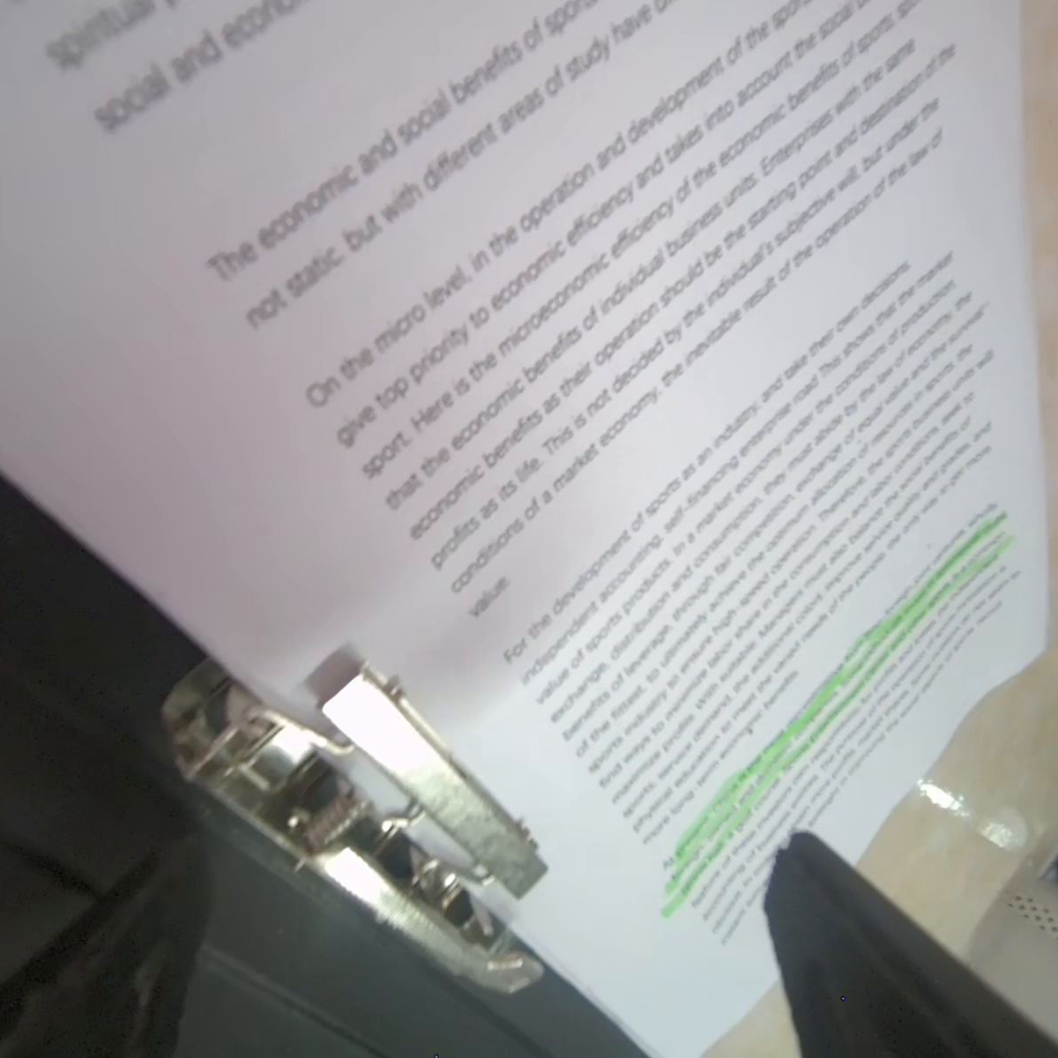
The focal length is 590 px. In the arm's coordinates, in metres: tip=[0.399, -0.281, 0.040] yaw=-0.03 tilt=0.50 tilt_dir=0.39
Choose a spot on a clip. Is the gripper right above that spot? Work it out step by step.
Clip: pixel (416, 807)
Going straight down, the gripper lands at: (426, 772)
Offset right in the picture ≈ -0.002 m
Offset up in the picture ≈ -0.007 m
Picture right, in the arm's axes = (cos(yaw), sin(yaw)) = (cos(-0.03), sin(-0.03)) = (1.000, -0.030)
Picture up, in the arm's axes = (-sin(yaw), cos(yaw)) = (0.030, 1.000)
Move = offset right × picture right + offset up × picture up = -0.002 × (1.000, -0.030) + (-0.007) × (0.030, 1.000) = (-0.002, -0.007) m
New position = tip + move = (0.399, -0.281) + (-0.002, -0.007) = (0.397, -0.288) m
Length of the move = √((-0.002)² + (-0.007)²) = 0.007 m
Lined up (within 0.02 m)? 0.007 < 0.02, so yes
